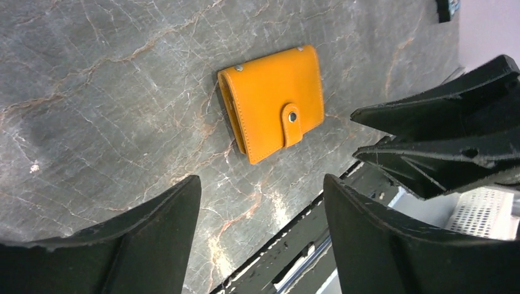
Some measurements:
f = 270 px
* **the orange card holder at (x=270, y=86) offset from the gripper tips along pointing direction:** 3.9 in
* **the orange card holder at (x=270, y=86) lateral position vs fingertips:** 0.3 in right
